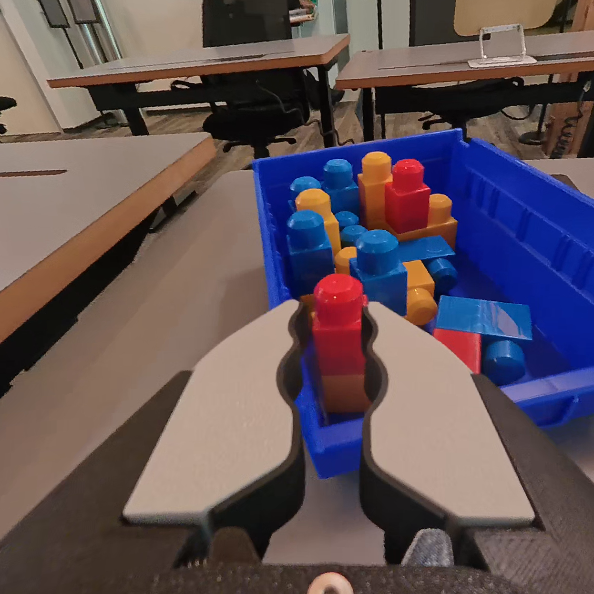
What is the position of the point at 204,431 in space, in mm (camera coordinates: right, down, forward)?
(-18, 27, 77)

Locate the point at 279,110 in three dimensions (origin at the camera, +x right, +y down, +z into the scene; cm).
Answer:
(-6.7, -91.8, 205.4)

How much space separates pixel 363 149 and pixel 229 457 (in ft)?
1.228

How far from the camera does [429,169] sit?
1.326 ft

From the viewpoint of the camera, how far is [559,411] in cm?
18.7

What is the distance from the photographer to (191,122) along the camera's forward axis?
4.463 meters

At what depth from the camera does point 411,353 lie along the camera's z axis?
9.7cm

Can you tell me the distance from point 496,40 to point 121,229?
169.0cm

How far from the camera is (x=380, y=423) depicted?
0.076m

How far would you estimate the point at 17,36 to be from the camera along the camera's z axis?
4239 millimetres

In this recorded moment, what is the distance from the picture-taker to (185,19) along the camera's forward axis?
14.167 feet

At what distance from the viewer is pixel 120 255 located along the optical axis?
1.666ft

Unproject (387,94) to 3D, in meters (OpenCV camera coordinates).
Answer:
(0.380, -0.801, 1.599)

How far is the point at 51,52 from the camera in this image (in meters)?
4.451

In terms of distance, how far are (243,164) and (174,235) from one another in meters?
2.746

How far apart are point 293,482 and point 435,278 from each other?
28.4 centimetres
